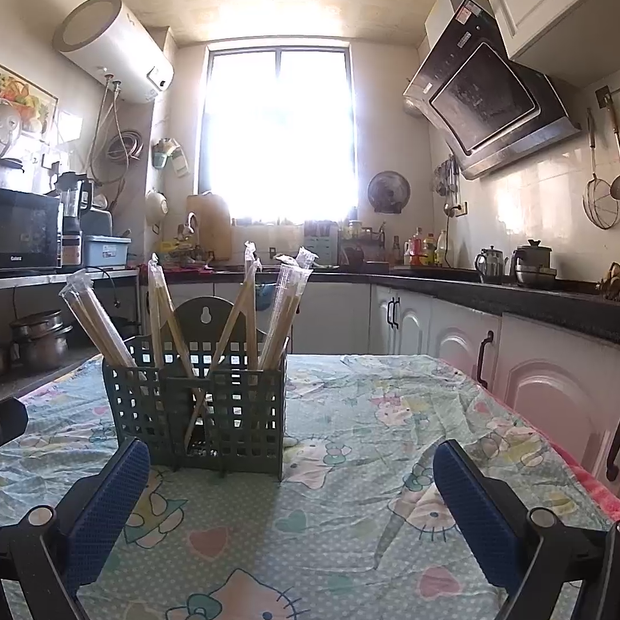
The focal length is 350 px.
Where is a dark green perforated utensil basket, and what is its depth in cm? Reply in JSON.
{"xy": [238, 433], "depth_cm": 31.1}
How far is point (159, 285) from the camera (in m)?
0.351
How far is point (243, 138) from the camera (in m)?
2.215
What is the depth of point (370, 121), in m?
2.089
